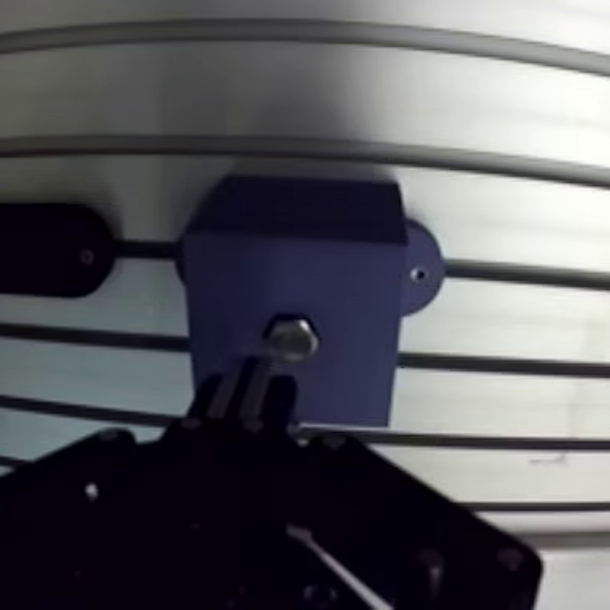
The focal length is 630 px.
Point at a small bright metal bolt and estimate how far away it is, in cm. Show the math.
Position in the image: (289, 335)
Edge pixels: (266, 340), (318, 340)
Size in pixels = 318 − 266 = 52 px
Actual size ≈ 1.8 cm
Distance = focal length × actual size / size in pixels = 630 × 1.8 / 52 = 21.8 cm
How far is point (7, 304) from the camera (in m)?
0.288
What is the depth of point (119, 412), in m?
0.322
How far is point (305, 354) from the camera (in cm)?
21.6
